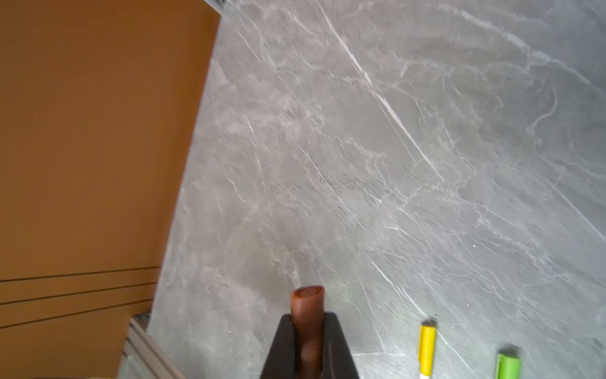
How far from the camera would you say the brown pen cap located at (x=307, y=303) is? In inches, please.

3.4 inches.

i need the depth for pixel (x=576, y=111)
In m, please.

0.205 meters.

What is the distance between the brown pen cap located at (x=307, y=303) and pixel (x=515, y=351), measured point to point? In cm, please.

23.5 centimeters.

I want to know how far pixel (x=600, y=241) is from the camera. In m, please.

0.188 meters.

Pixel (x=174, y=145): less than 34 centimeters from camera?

No.

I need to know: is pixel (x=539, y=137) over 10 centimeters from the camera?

Yes.

